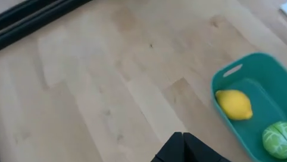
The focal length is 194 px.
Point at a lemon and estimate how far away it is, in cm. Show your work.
Pixel: (234, 104)
Edges: (231, 90), (236, 120)
Span in pixels = √((236 − 231)² + (120 − 90)²) = 30 px
Actual span ≈ 4.4 cm
Depth = focal length × actual span ÷ span in pixels = 194 × 4.4 ÷ 30 = 28.5 cm
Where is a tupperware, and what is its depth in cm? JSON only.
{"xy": [271, 113], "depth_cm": 29.8}
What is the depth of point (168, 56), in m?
0.353
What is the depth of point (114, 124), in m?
0.322
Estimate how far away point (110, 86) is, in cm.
34.5
